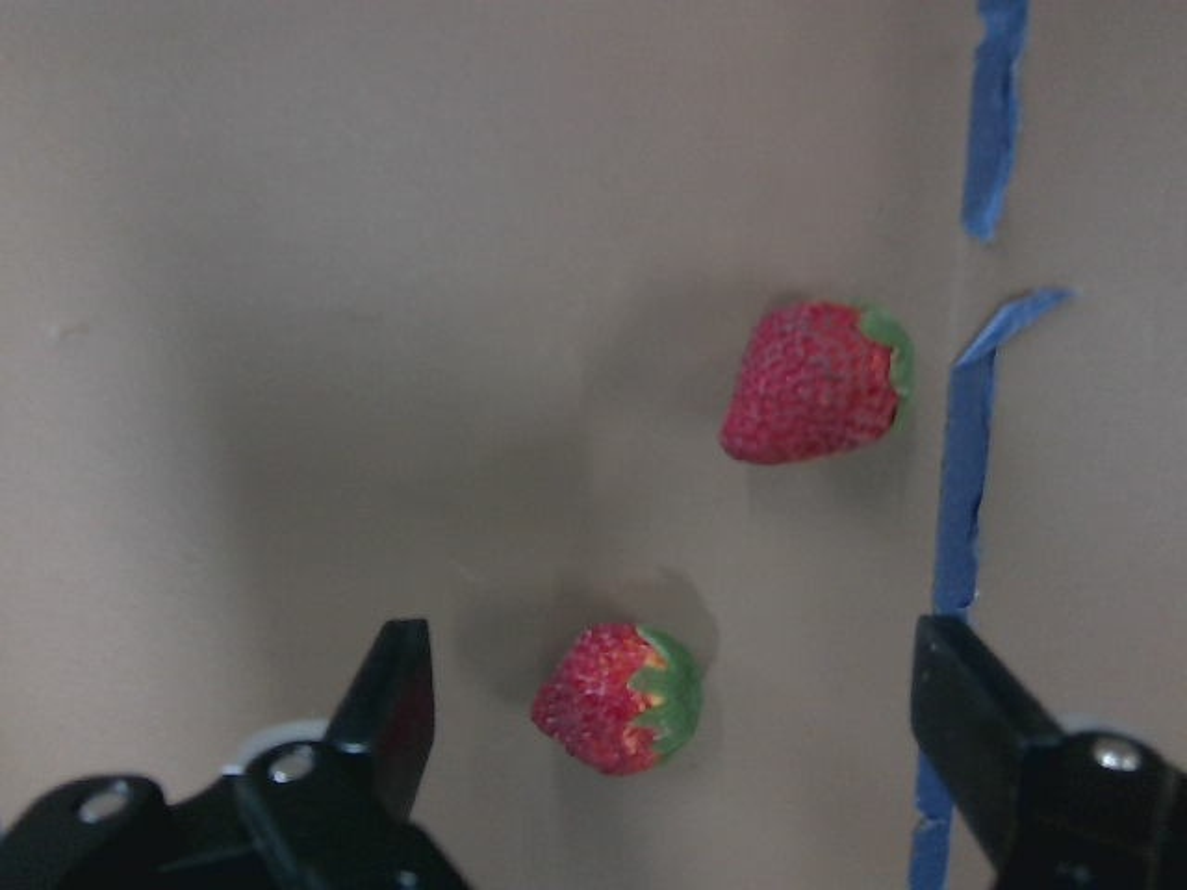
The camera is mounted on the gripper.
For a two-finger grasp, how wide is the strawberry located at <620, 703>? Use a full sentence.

A gripper closing on the strawberry located at <620, 703> needs an opening of about 3.1 cm.

